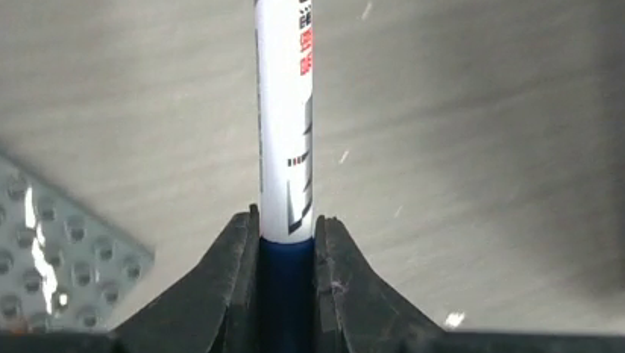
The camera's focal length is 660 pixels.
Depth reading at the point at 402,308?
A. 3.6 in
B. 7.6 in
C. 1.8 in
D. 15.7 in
A. 3.6 in

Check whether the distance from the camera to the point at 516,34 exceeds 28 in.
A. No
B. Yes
A. No

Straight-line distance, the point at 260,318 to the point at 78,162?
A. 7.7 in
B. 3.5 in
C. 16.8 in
A. 7.7 in

